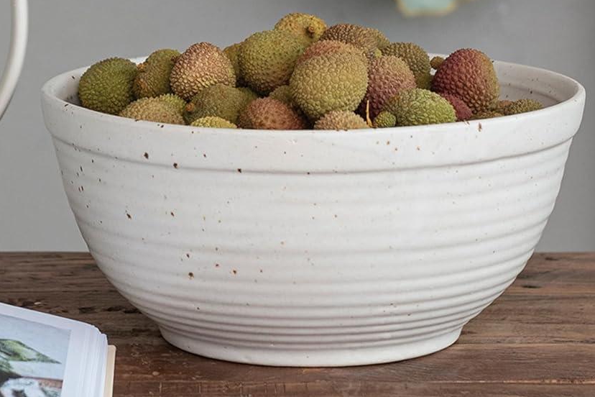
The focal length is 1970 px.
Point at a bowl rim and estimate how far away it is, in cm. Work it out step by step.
Position in the image: (490, 131)
Edges: (46, 122), (580, 113)
Size in the image = √((580 − 46)² + (122 − 113)²) = 534 px
True size ≈ 25.5 cm
Distance = focal length × true size / size in the image = 1970 × 25.5 / 534 = 94.1 cm
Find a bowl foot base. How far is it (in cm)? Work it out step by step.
Position in the image: (315, 351)
Edges: (166, 340), (459, 336)
Size in the image = √((459 − 166)² + (340 − 336)²) = 293 px
True size ≈ 14.4 cm
Distance = focal length × true size / size in the image = 1970 × 14.4 / 293 = 96.8 cm
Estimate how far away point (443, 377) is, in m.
0.95
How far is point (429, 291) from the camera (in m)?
0.93
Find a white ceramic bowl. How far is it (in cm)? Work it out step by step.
Position in the image: (313, 222)
Edges: (80, 231), (550, 209)
Size in the image = √((550 − 80)² + (231 − 209)²) = 471 px
True size ≈ 22.1 cm
Distance = focal length × true size / size in the image = 1970 × 22.1 / 471 = 92.4 cm
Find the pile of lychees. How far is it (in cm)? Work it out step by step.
Position in the image: (300, 83)
Edges: (80, 83), (539, 103)
Size in the image = √((539 − 80)² + (103 − 83)²) = 459 px
True size ≈ 22.6 cm
Distance = focal length × true size / size in the image = 1970 × 22.6 / 459 = 97.0 cm
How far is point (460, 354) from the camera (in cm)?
98.8
